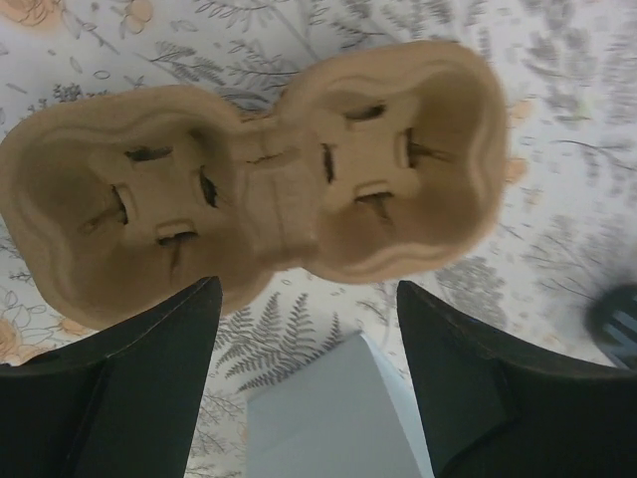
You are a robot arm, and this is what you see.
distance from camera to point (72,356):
7.6 cm
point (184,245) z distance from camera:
20.7 cm
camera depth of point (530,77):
23.2 cm
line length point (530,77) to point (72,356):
26.7 cm
